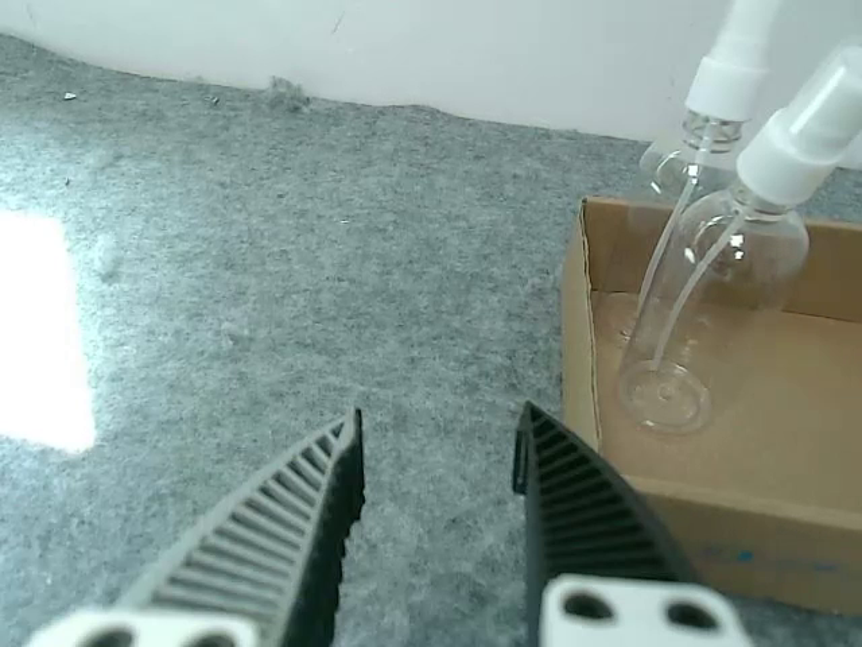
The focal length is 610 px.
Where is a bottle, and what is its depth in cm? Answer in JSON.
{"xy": [729, 268], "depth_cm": 19.7}
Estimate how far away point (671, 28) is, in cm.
38.3
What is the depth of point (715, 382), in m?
0.269
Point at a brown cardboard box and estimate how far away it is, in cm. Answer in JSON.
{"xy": [788, 525], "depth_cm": 16.6}
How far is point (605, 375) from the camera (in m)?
0.271
